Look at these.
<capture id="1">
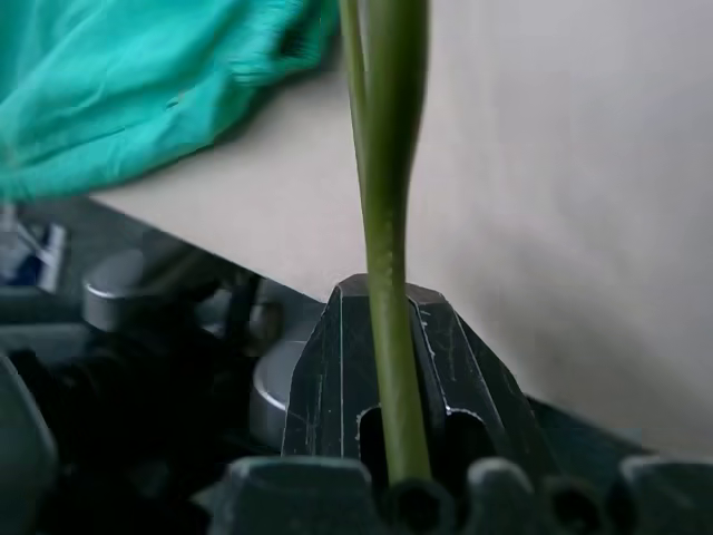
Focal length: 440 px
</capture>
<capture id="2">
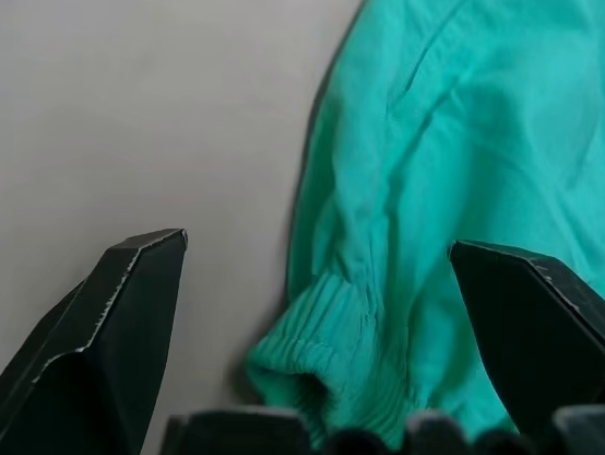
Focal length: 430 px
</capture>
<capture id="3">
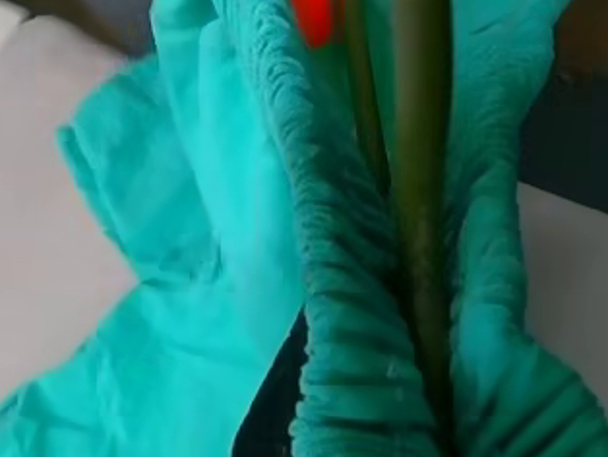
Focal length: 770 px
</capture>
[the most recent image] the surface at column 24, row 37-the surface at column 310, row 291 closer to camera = surface at column 310, row 291
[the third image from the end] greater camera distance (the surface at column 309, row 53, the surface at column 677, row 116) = surface at column 309, row 53
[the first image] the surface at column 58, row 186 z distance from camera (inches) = 9.3
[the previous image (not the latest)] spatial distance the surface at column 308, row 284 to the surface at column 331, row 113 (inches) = 1.9
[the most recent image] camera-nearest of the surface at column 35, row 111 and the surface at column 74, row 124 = surface at column 74, row 124
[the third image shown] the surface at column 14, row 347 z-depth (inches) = 14.2
